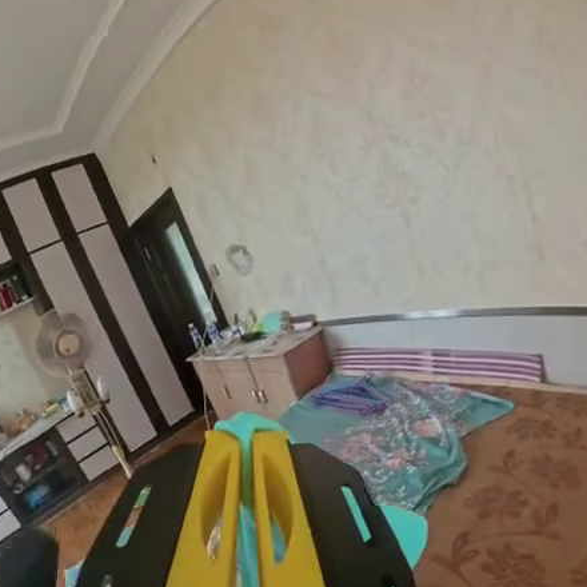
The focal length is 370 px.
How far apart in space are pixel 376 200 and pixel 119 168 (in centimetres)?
307.2

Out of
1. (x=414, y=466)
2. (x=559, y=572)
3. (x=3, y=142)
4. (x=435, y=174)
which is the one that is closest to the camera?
(x=559, y=572)

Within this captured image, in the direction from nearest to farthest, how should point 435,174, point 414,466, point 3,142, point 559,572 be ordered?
point 559,572 → point 414,466 → point 435,174 → point 3,142

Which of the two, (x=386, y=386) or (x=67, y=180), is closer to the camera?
(x=386, y=386)

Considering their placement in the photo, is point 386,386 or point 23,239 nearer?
point 386,386

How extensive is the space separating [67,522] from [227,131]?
374.2 centimetres

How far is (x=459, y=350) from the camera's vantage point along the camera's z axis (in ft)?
7.050

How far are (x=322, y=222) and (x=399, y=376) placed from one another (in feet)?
3.690

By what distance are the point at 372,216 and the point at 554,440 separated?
5.109 ft

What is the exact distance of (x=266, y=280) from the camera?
3.112m

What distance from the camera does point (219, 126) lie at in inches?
114.22

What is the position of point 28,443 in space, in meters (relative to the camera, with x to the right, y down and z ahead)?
(-2.679, 1.324, 2.956)

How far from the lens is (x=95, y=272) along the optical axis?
3889 millimetres

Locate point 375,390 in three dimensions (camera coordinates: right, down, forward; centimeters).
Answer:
(51.1, 56.4, 223.9)

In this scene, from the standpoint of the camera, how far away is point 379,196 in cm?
226.4

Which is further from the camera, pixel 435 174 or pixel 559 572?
pixel 435 174

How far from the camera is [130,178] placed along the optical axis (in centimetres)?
394.6

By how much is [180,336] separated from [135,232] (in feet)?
4.382

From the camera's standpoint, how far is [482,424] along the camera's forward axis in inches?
62.32

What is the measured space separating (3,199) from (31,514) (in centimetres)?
338.3

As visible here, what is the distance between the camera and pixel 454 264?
207.4 centimetres

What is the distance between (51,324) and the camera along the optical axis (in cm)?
249.8

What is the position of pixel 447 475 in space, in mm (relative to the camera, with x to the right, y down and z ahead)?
(636, 665, 1307)
